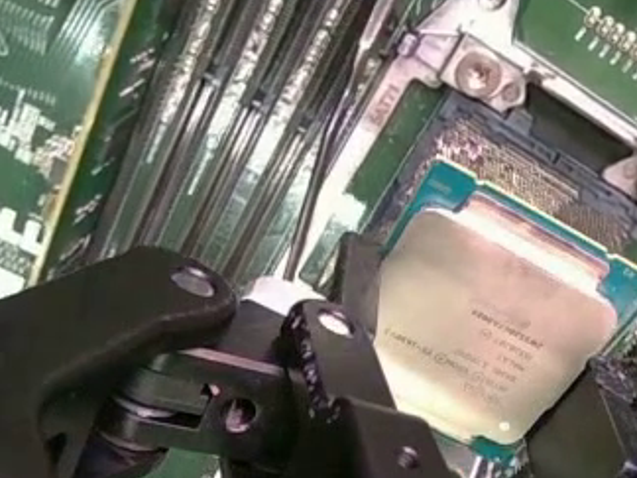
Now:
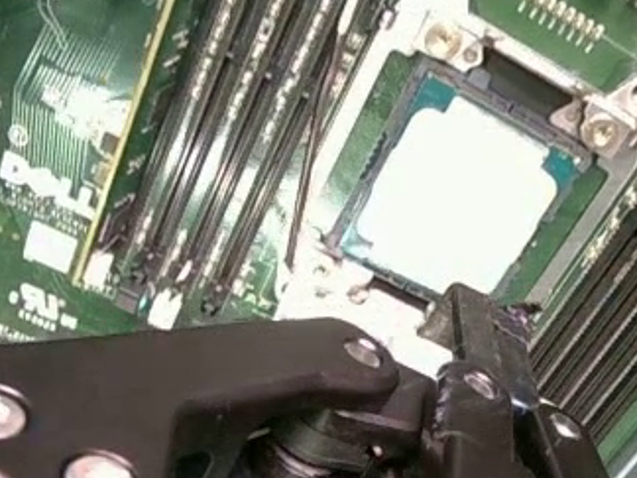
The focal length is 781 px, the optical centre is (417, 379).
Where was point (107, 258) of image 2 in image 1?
hidden
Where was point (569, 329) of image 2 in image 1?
hidden
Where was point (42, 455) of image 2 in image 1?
on the gripper
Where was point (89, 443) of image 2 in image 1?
on the gripper
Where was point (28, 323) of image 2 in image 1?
out of view
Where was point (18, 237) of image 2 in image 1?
out of view
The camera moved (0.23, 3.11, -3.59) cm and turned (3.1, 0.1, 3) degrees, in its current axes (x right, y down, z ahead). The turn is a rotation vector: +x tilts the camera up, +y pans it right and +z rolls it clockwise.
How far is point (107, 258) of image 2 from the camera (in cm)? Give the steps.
In image 1: hidden, so can't triangulate
Depth ≈ 20.6 cm
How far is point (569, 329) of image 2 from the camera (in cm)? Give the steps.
In image 1: hidden, so can't triangulate
Depth ≈ 23.1 cm
